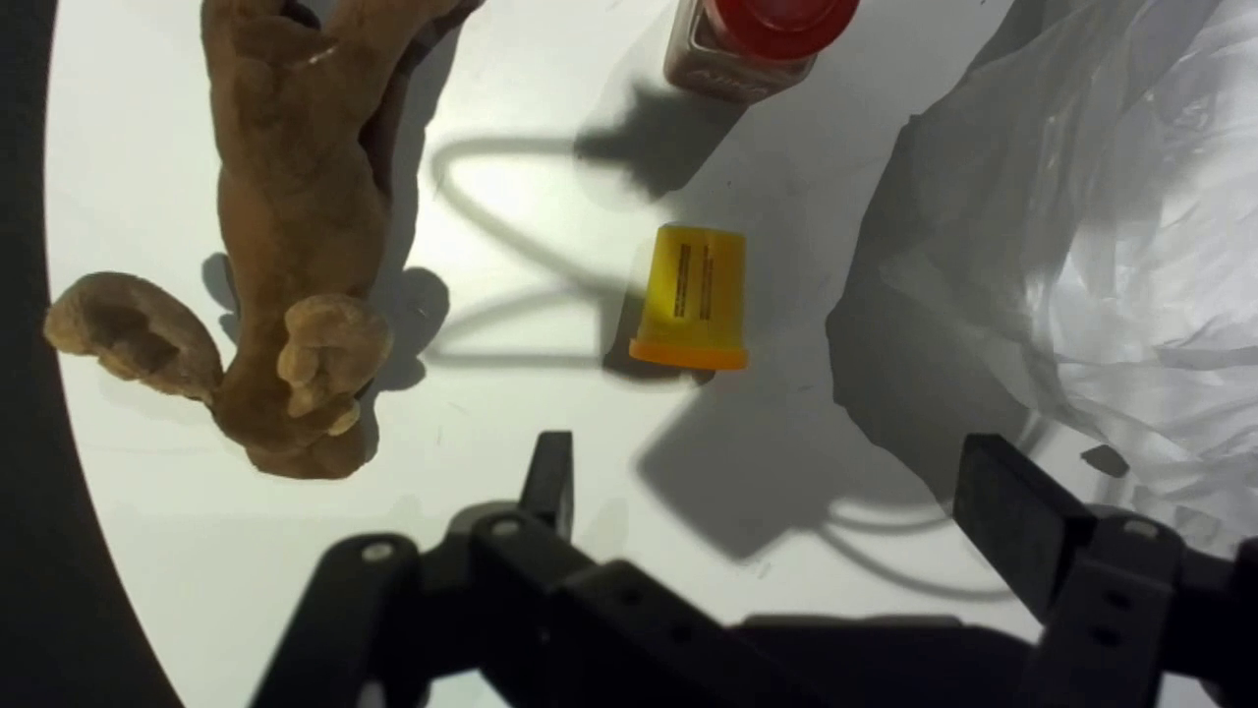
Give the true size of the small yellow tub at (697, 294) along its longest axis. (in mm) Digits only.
59
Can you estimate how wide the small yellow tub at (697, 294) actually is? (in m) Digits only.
0.042
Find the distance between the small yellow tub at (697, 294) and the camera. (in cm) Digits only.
30.1
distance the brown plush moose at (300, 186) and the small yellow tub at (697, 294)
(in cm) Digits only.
15.3
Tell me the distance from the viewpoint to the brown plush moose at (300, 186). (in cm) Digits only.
23.1
